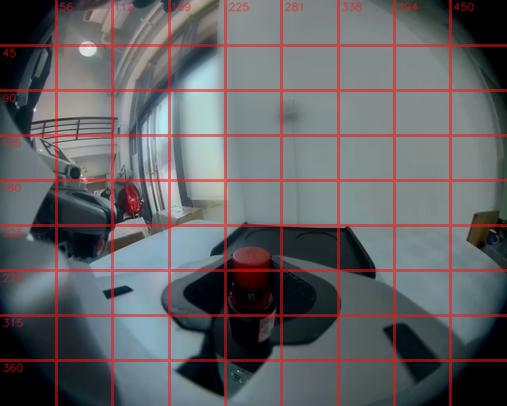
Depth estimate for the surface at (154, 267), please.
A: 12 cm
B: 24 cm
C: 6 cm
B
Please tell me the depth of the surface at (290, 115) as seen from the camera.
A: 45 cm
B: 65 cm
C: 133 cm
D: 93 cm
A
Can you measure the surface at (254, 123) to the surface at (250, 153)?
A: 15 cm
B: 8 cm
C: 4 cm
A
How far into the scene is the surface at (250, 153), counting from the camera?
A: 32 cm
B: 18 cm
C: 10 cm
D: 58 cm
D
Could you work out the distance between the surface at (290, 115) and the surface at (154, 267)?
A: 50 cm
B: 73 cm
B
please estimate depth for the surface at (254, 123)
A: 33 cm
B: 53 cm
B
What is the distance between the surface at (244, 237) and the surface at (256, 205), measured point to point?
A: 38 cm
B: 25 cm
A
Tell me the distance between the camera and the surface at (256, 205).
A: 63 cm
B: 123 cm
A
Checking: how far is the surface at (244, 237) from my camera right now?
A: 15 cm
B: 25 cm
B
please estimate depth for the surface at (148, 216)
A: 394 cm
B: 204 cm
B
